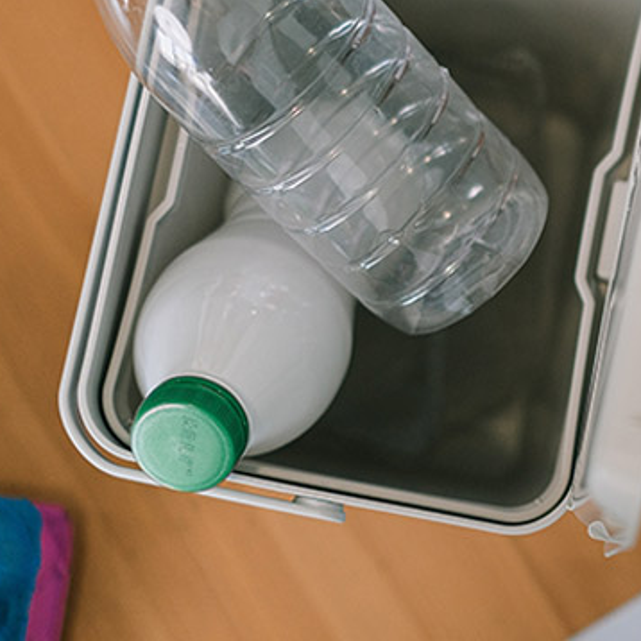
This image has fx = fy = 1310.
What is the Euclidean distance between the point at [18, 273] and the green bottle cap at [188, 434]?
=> The distance is about 7.9 in.
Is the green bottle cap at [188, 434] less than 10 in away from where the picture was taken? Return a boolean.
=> False
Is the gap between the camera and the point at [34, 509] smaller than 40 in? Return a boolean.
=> True
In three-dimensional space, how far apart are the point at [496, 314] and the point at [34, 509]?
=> Estimated: 8.9 in.
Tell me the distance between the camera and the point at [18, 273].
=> I'd say 23.5 in.
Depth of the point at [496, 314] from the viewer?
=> Maybe 25.3 in.
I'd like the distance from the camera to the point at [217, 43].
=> It's roughly 22.3 in from the lens.
